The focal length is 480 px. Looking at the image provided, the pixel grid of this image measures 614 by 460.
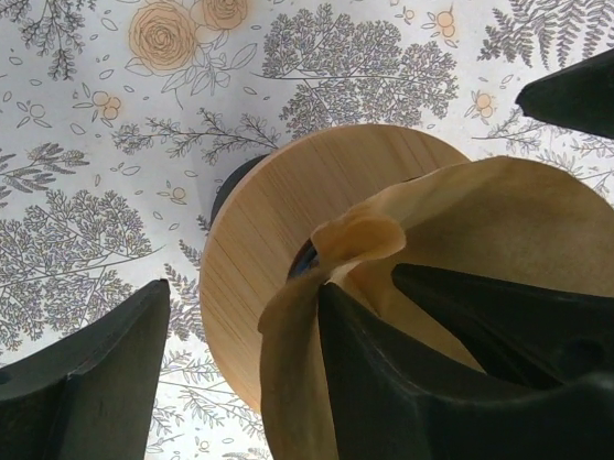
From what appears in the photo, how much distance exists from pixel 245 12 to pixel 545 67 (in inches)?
8.18

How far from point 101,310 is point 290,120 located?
170 mm

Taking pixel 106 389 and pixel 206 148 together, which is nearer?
pixel 106 389

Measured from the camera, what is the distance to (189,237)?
0.969 ft

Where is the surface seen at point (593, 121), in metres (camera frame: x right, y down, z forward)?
(0.096, -0.037, 0.171)

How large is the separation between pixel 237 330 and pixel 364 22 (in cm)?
22.2

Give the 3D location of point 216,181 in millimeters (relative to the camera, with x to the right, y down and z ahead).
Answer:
(-57, -31, 294)

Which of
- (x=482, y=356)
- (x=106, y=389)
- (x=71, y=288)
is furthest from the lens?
(x=71, y=288)

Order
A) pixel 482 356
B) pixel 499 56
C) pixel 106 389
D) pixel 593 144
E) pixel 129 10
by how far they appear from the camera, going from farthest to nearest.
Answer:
pixel 593 144, pixel 499 56, pixel 129 10, pixel 482 356, pixel 106 389

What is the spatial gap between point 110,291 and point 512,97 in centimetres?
29.6

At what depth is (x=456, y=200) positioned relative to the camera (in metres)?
0.124

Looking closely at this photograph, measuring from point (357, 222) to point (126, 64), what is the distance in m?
0.208

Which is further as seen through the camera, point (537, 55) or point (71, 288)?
point (537, 55)

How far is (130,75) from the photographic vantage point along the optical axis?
0.877 ft

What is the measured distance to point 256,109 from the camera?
0.292m

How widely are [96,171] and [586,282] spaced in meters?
0.248

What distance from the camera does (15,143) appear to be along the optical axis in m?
0.257

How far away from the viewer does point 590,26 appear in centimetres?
34.3

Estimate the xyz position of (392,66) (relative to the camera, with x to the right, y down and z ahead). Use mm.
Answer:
(54, -105, 310)

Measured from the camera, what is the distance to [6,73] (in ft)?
0.814

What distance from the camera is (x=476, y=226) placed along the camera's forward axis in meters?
0.131

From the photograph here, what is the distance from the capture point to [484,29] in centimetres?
32.3

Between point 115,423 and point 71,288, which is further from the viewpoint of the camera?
point 71,288
